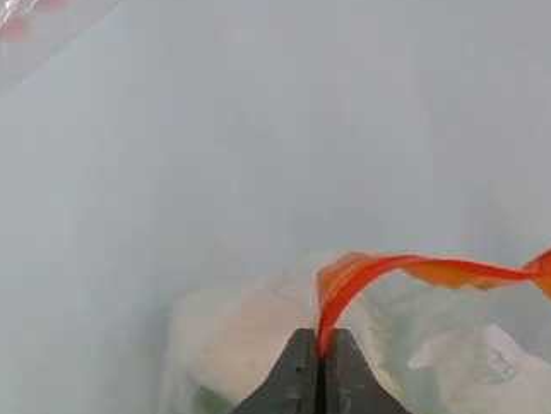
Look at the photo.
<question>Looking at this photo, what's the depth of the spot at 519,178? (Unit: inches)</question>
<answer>19.3</answer>
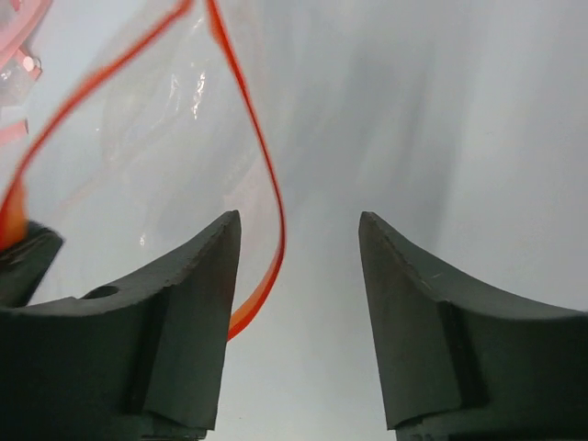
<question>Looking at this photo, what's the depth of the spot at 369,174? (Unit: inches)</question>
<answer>9.8</answer>
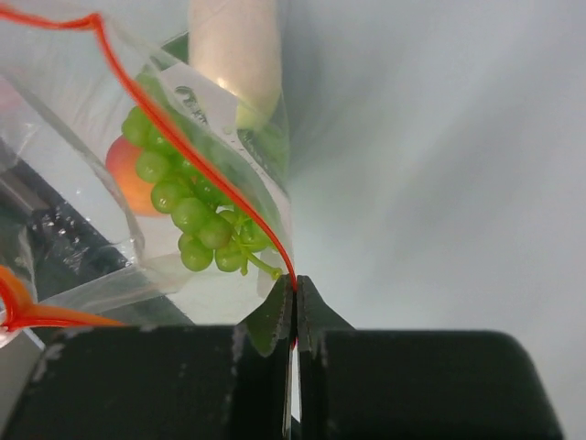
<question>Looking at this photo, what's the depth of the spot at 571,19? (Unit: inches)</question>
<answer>9.7</answer>
